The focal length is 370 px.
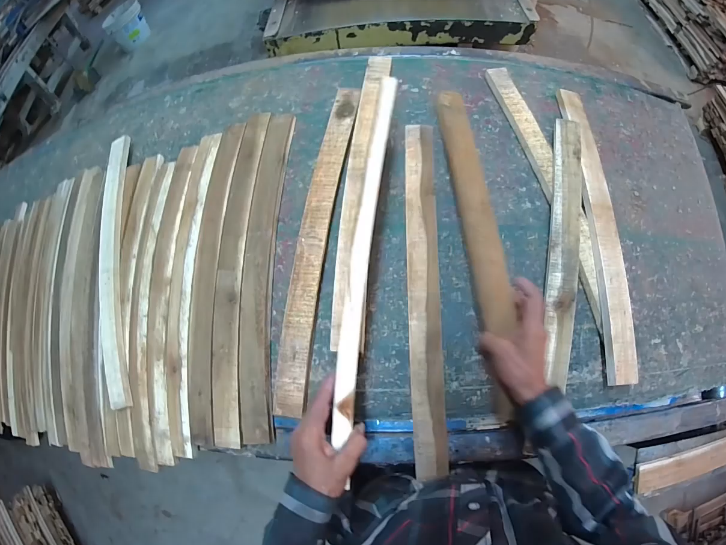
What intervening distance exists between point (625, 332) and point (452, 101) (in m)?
0.481

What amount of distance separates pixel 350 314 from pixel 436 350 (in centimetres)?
14.8

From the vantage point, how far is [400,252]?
558 mm

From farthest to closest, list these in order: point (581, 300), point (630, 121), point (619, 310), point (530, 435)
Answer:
point (630, 121) → point (581, 300) → point (619, 310) → point (530, 435)

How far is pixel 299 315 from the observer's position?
526 mm

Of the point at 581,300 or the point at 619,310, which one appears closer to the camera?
the point at 619,310

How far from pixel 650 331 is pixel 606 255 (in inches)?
6.46

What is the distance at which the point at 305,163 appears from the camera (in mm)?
615

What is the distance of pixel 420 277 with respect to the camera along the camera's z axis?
52.2 centimetres

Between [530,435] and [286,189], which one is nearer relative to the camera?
[530,435]

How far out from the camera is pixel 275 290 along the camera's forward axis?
566mm

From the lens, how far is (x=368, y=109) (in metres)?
0.601

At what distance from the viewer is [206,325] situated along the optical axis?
537 mm

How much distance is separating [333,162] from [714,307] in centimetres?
75.4

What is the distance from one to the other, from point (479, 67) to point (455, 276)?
1.462 ft

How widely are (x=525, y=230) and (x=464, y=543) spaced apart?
460mm

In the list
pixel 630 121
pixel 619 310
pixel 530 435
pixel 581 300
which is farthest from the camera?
pixel 630 121

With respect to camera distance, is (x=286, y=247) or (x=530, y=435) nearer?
(x=530, y=435)

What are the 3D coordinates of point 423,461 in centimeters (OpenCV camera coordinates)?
(7.3, 25.5, 45.0)

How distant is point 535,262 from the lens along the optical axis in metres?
0.529

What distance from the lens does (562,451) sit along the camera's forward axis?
0.333 m

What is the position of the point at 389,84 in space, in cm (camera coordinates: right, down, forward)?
(2.6, -28.0, 50.4)

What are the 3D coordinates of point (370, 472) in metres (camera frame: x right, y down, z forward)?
(0.000, 0.333, 0.560)
